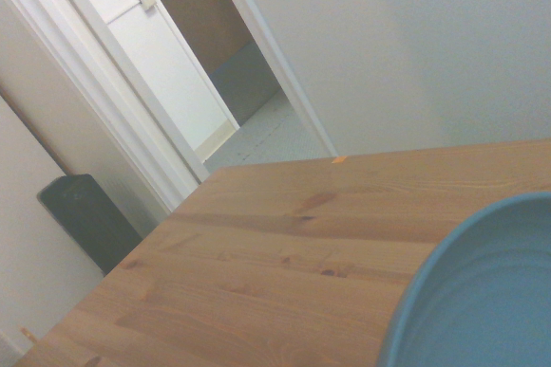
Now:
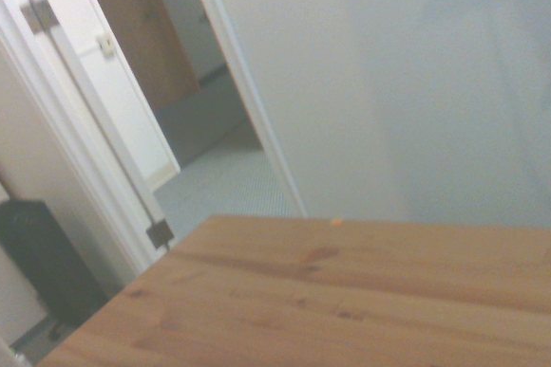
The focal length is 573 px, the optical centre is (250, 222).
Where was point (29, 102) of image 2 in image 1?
[58, 75]
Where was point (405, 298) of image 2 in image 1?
[399, 245]
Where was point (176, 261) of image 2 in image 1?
[174, 224]
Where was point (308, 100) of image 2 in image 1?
[316, 24]
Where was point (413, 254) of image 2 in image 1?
[417, 190]
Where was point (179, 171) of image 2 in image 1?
[237, 128]
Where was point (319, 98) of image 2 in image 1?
[328, 19]
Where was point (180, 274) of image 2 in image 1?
[175, 239]
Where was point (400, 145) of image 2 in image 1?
[426, 61]
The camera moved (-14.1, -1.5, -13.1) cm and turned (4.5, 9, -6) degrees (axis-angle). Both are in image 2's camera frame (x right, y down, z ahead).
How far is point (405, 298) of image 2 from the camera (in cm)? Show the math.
Match in image 1: (399, 245)
Lens distortion: small
Without the rotation = (399, 245) rotated by (-4.5, -9, 6) degrees = (301, 300)
Shift in x = 301 − 405 = -104 px
Pixels from centre = 301 − 250 = 51 px
Depth = (focal length × move right − pixels from centre × move ahead) / shift = (573 × (-14.1) − 51 × (-13.1)) / (-104) = (-8079.3 − (-668.1)) / (-104) = -7411.2 / (-104) = 71.3 cm
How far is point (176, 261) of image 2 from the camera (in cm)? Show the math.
Match in image 1: (174, 224)
Lens distortion: small
Without the rotation = (174, 224) rotated by (-4.5, -9, 6) degrees = (77, 257)
Shift in x = 77 − 176 = -99 px
Pixels from centre = 77 − 250 = -173 px
Depth = (focal length × move right − pixels from centre × move ahead) / shift = (573 × (-14.1) − (-173) × (-13.1)) / (-99) = (-8079.3 − 2266.3) / (-99) = -10345.6 / (-99) = 104.5 cm
